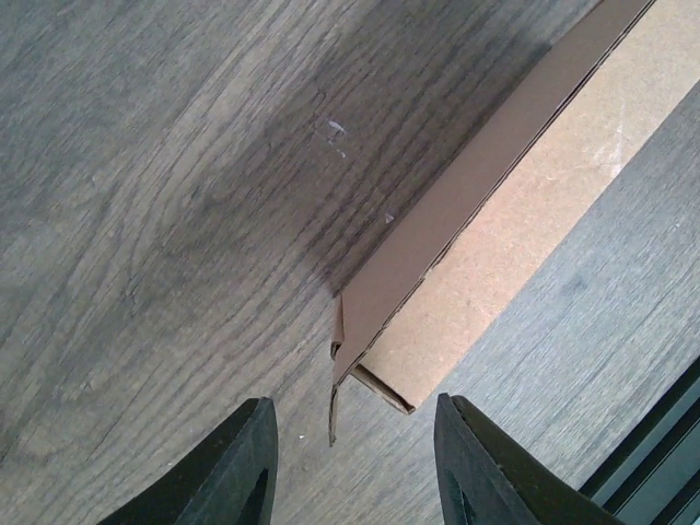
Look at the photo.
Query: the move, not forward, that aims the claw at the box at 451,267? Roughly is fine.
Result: Translate 3 cm to the right and 2 cm up.
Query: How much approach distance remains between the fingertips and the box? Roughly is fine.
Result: Around 4 cm to go.
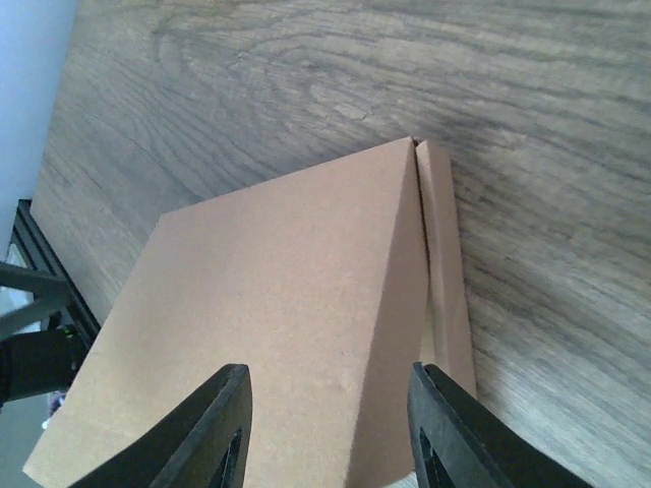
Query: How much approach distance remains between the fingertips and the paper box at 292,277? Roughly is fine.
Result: Around 7 cm to go.
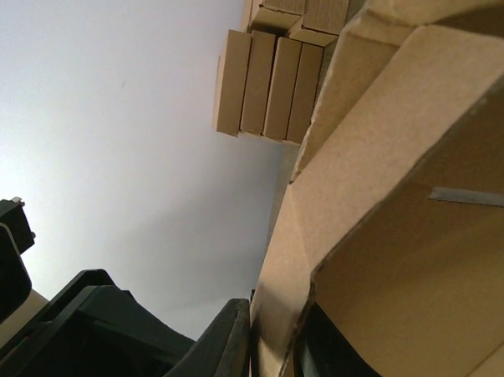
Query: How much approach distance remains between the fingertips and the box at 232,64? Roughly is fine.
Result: Around 39 cm to go.
